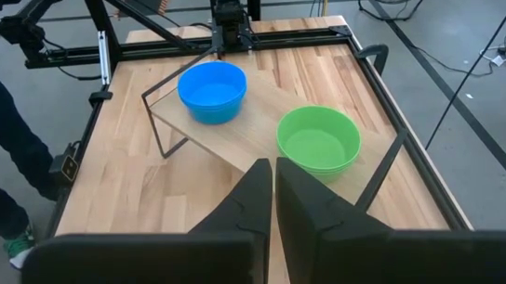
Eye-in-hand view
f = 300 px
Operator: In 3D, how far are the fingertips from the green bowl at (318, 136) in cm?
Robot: 38.5
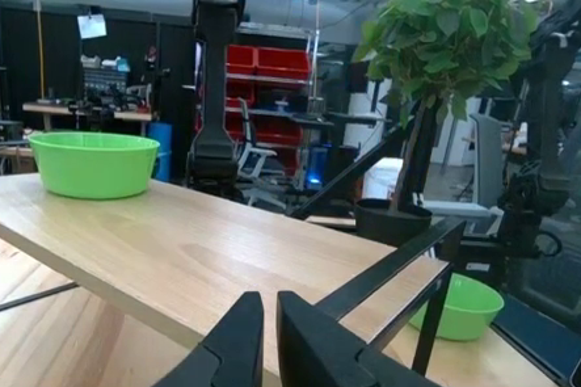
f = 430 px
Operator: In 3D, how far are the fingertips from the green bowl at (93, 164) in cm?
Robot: 29.6
